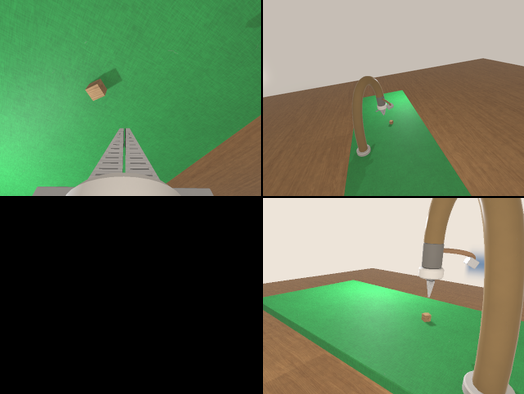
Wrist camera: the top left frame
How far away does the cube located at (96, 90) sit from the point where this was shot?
20.6 centimeters
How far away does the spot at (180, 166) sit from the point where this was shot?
35.4 centimeters
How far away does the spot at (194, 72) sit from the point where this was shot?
21.7 centimeters
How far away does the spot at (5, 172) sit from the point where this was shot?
37.5 centimeters
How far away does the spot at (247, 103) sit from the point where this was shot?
25.1 centimeters
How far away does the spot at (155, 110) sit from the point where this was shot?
25.8 centimeters
